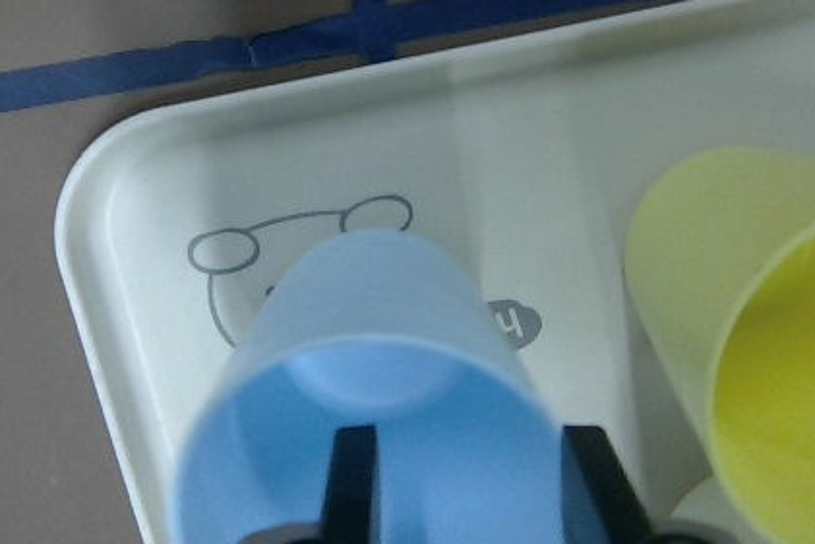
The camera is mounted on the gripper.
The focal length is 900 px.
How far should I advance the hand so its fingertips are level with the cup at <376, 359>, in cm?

Something like 7.6 cm.

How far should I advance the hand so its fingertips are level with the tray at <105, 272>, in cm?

Something like 7.3 cm.

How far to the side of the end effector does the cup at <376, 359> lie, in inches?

Probably 0.8 in left.

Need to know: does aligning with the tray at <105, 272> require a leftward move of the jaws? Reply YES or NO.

YES

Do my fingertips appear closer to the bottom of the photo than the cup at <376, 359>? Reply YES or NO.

YES.

